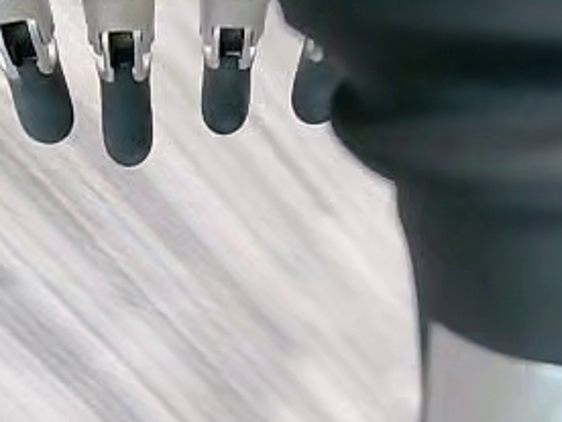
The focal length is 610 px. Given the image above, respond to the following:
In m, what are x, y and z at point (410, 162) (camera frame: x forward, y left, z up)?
(0.065, -0.012, 0.005)

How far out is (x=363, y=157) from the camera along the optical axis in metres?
0.07

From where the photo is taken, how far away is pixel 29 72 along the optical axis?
14.4cm

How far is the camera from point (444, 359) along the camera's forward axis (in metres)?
0.07

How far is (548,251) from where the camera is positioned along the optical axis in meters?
0.06

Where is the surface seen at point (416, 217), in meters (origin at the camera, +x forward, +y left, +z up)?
(0.070, -0.014, -0.001)

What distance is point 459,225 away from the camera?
65 millimetres

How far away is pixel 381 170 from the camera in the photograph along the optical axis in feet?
0.23

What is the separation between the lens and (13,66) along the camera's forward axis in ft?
0.47

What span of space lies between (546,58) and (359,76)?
0.02m

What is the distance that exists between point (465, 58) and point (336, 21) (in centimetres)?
1.2

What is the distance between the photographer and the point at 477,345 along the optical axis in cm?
7.0

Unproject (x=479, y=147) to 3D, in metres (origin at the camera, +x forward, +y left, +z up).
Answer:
(0.061, -0.017, 0.005)

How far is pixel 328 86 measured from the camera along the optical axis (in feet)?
0.53
